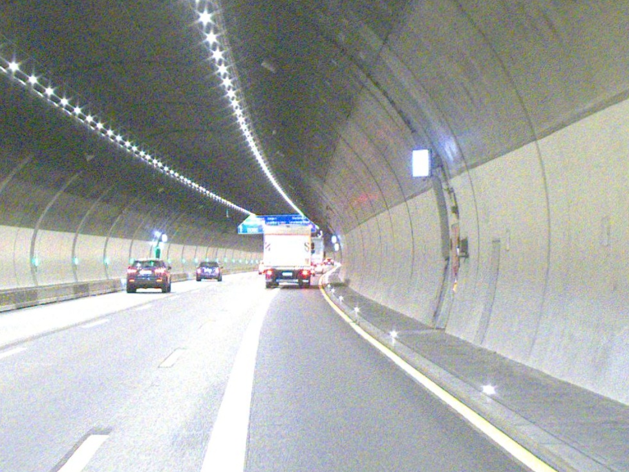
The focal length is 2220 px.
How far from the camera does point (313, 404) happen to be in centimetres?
2351

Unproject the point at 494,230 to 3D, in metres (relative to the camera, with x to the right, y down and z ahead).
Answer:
(3.24, -0.10, 40.05)

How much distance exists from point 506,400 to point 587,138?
4.41 metres

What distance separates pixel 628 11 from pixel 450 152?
75.3 ft

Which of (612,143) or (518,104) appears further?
(518,104)

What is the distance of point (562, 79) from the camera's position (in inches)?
1045

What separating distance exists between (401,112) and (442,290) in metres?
5.26

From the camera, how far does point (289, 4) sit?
48.0 metres

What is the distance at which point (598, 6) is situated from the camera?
21989 mm

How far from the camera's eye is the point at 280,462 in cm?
1702

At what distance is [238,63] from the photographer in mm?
71710

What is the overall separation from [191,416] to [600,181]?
22.6 ft

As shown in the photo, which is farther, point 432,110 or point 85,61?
point 85,61

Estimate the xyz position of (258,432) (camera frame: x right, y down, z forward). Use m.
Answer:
(-0.49, 1.72, 19.51)

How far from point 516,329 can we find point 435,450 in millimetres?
15817

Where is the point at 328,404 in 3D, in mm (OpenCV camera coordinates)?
(147, 1784, 23593)

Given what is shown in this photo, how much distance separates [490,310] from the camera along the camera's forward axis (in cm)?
3880

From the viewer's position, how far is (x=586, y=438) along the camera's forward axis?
18.3 metres

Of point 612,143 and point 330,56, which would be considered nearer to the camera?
point 612,143

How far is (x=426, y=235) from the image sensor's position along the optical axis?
6159cm

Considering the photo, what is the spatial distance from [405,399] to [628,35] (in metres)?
5.42

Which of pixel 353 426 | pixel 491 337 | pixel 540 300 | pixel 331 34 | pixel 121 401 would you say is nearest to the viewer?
pixel 353 426

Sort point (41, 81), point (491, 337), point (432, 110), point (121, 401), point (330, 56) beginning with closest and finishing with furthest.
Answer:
1. point (121, 401)
2. point (491, 337)
3. point (432, 110)
4. point (330, 56)
5. point (41, 81)
